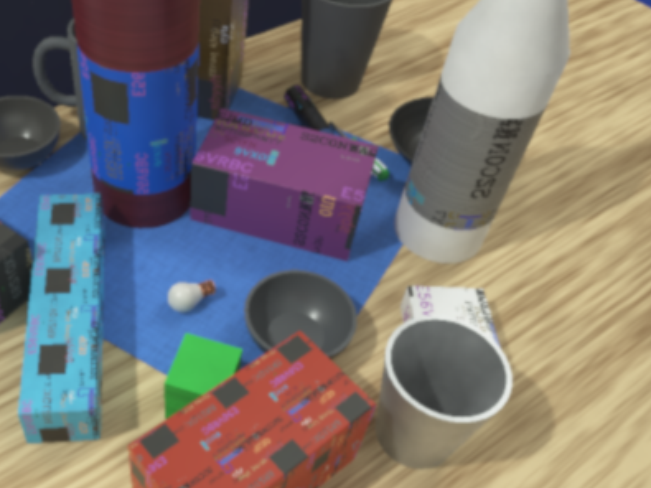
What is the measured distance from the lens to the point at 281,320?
56.2 cm

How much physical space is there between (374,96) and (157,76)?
32.6cm

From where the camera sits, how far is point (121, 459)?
0.471 m

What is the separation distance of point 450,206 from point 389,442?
0.193 metres

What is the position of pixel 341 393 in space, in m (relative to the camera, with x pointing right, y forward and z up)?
(0.009, 0.447, -0.090)

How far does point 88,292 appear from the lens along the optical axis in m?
0.506

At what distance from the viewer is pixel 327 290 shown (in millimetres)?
565

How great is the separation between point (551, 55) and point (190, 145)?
266mm

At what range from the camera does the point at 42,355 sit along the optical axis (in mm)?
466

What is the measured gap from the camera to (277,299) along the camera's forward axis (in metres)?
0.566

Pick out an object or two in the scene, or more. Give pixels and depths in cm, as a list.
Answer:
- cup (442,383): 51.8 cm
- bulb (188,294): 54.4 cm
- block (198,370): 47.3 cm

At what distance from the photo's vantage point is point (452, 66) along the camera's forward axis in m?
0.528

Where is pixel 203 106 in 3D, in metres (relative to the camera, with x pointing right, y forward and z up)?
(-0.118, 0.707, 0.132)

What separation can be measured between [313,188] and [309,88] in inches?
8.91

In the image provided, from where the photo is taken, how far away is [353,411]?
17.31 inches
